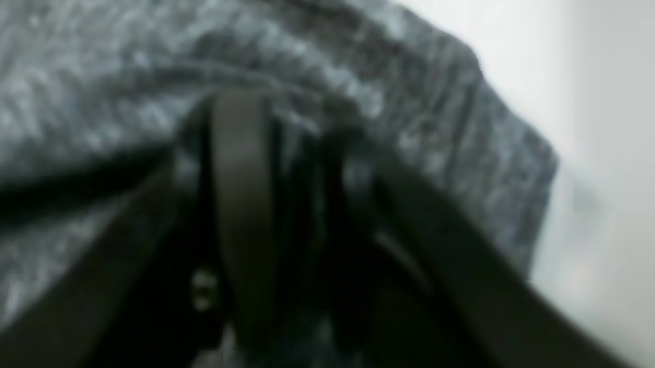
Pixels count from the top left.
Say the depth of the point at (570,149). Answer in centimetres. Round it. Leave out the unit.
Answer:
13
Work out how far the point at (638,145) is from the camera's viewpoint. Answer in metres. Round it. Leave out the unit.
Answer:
0.13
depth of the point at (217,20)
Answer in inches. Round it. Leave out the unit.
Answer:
5
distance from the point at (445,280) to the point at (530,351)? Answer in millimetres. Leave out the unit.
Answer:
14
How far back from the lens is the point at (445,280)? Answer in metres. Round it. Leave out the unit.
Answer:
0.07
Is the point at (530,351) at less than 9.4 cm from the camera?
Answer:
Yes.
